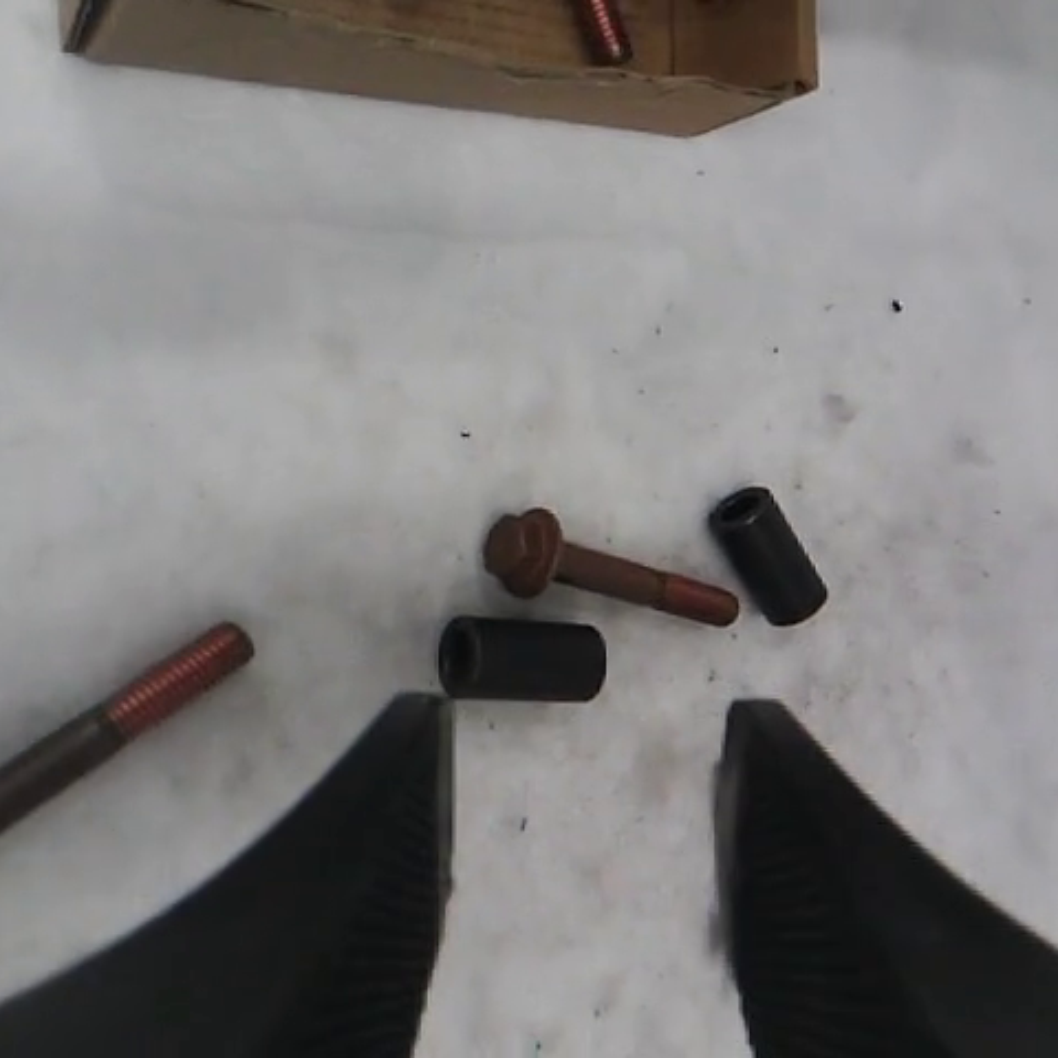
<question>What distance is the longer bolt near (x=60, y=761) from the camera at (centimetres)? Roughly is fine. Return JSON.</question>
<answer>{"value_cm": 19}</answer>
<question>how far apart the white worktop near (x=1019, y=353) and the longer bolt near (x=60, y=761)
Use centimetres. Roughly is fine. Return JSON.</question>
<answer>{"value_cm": 30}</answer>
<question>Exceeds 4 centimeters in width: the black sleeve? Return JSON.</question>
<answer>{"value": false}</answer>
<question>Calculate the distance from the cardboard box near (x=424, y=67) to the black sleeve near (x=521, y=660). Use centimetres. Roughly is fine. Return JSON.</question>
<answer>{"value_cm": 12}</answer>
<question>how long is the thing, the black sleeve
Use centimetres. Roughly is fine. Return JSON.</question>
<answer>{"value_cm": 4}</answer>
